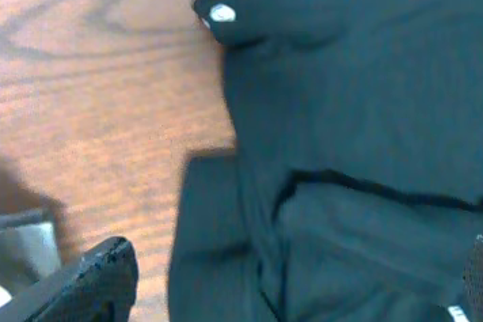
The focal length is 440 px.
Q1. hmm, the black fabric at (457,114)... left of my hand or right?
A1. right

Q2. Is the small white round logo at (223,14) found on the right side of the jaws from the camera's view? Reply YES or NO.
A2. NO

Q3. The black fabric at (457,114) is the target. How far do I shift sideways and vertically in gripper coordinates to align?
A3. 141 millimeters to the right; 115 millimeters down

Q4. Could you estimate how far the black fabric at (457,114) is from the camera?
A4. 402 millimeters

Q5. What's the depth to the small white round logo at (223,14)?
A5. 388 millimeters

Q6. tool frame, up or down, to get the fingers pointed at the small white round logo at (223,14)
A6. down

